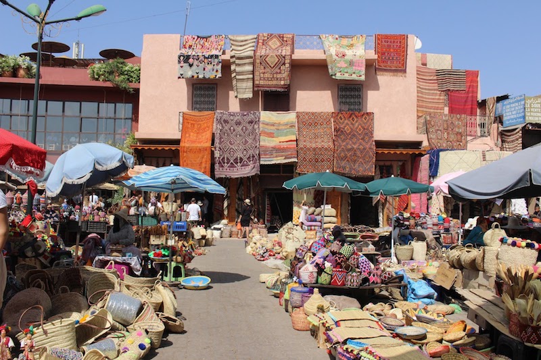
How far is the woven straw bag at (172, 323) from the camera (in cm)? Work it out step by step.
Edge pixels: (157, 315), (184, 324)
Physical span: about 36.2 cm
Span in pixels = sqrt((184 - 157)^2 + (324 - 315)^2) = 28 px
Focal length: about 510 px
Distance = focal length * physical span / span in pixels = 510 * 36.2 / 28 = 659.4 cm
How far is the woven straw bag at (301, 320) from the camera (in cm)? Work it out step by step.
Edge pixels: (300, 307), (300, 331)
Physical span: about 32.8 cm
Span in pixels = 331 - 307 = 24 px
Distance = focal length * physical span / span in pixels = 510 * 32.8 / 24 = 697.0 cm
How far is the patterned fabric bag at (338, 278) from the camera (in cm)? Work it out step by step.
Edge pixels: (338, 268), (338, 286)
Physical span: about 27.0 cm
Span in pixels = 286 - 268 = 18 px
Distance = focal length * physical span / span in pixels = 510 * 27.0 / 18 = 765.0 cm
